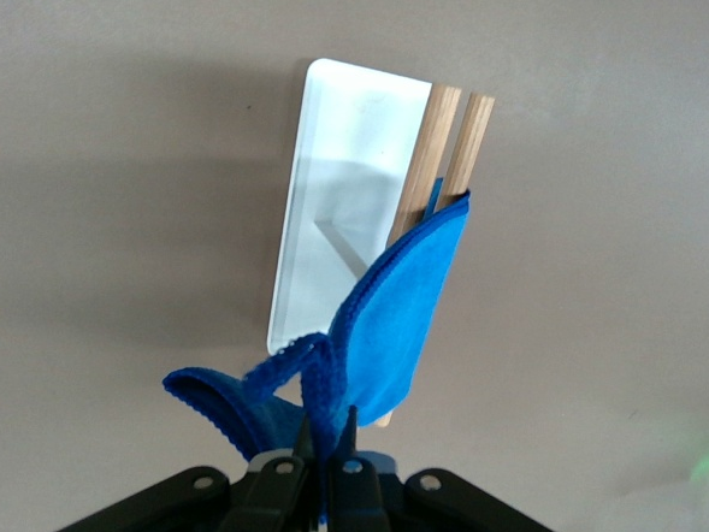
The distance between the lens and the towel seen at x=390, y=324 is 25.3 cm.
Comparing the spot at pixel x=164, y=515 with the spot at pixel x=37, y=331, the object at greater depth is the spot at pixel x=37, y=331.
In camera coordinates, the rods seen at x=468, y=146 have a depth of 27.2 cm.
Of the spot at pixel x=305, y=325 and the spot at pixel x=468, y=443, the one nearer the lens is the spot at pixel x=305, y=325.
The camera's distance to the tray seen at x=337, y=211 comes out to 37.7 cm.
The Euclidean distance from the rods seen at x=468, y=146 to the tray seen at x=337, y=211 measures 13.4 cm.
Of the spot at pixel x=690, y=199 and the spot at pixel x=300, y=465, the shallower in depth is the spot at pixel x=300, y=465.
